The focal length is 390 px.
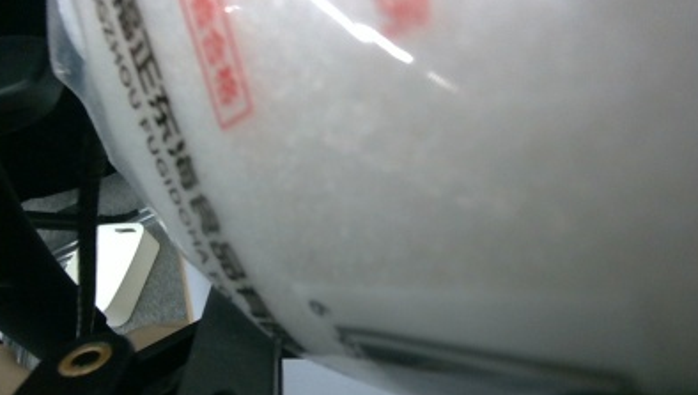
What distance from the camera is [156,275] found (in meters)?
1.104

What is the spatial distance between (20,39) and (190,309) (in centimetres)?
18.9

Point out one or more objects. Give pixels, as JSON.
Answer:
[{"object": "powder-filled bag", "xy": [461, 167]}]

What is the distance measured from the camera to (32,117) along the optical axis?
19.2 cm

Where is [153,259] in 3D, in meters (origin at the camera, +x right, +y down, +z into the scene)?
(-0.579, 0.184, 1.127)

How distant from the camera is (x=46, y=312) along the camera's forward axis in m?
0.299

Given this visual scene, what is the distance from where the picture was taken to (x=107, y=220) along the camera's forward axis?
1.191 meters

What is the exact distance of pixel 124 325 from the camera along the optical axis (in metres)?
1.010

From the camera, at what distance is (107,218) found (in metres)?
1.206

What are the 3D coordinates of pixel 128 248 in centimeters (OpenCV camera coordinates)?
(-61.4, 14.3, 106.0)

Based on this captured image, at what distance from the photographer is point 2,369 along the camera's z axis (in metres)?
0.219

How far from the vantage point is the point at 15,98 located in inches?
7.23

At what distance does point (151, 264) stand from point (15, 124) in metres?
1.044

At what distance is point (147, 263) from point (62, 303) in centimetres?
87.8
